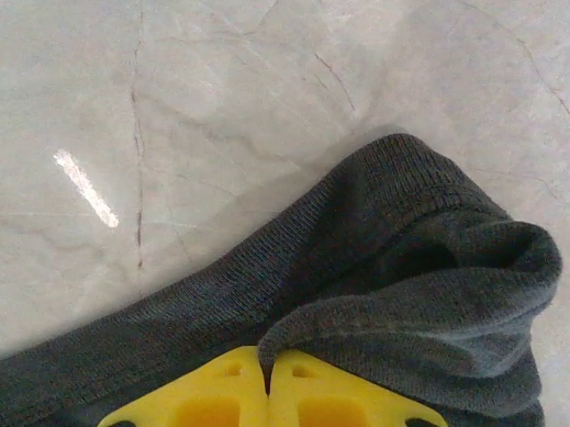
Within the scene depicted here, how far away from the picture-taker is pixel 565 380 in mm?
142

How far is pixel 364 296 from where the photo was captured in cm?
9.0

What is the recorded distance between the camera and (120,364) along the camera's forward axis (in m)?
0.124

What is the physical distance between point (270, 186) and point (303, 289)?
3.0 cm

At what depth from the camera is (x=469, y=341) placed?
0.090 m

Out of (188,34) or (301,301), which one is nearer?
(188,34)

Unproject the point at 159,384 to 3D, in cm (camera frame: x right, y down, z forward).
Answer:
(-3.7, 5.0, 12.4)

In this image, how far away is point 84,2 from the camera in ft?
0.312

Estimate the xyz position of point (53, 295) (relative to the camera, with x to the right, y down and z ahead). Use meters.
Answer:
(-0.068, 0.024, 0.123)

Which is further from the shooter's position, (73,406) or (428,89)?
(73,406)

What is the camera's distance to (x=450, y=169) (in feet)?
0.340

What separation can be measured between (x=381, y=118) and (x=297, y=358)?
6.1 cm

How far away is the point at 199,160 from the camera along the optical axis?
110 mm

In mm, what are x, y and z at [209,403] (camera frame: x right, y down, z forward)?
(-12, 31, 70)

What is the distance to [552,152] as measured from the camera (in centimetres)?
11.3

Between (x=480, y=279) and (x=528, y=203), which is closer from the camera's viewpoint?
(x=480, y=279)

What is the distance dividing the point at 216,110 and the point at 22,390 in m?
0.103

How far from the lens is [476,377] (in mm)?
98

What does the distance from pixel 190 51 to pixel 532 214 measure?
0.099m

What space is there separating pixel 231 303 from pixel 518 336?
7.0 centimetres

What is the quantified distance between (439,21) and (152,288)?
10.2cm
